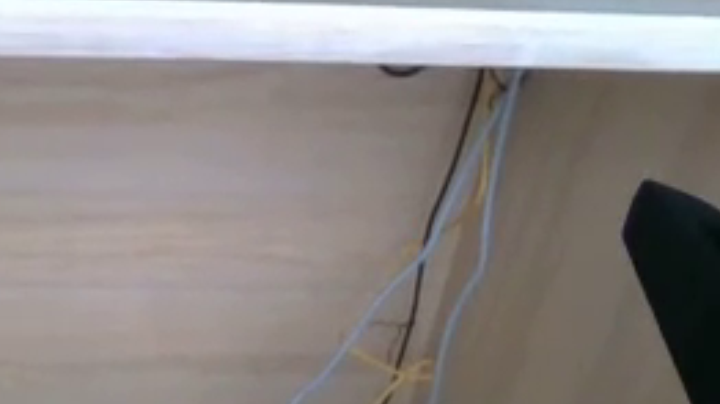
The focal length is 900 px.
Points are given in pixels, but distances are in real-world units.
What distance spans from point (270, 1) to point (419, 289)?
0.710 m

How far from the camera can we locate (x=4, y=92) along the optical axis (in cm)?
72.5

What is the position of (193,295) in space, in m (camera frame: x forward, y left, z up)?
(0.906, 0.174, -0.097)

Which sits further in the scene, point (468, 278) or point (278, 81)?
point (468, 278)

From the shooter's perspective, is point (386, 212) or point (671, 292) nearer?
point (671, 292)

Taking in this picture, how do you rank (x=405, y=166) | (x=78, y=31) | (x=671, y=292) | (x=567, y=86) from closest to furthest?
(x=671, y=292)
(x=78, y=31)
(x=567, y=86)
(x=405, y=166)

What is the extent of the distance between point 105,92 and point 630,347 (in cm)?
46.1

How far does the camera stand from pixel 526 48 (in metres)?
0.291

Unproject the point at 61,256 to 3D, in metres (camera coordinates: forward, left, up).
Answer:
(0.839, 0.292, -0.054)

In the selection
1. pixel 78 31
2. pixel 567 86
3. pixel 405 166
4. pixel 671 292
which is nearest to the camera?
pixel 671 292

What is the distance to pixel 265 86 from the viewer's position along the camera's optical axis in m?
0.788

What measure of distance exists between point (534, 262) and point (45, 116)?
17.35 inches

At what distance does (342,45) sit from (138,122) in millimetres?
535

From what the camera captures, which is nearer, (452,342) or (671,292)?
(671,292)

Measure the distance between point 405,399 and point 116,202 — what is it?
1.404 feet

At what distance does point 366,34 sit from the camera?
0.273 m

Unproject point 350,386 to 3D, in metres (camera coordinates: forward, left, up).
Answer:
(1.021, 0.016, -0.210)

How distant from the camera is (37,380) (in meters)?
0.927

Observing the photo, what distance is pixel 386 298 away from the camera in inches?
37.54

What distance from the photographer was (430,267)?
36.81 inches

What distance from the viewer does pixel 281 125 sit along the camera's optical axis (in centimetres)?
81.1

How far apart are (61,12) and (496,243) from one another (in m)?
0.664

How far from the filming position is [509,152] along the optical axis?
84.6cm
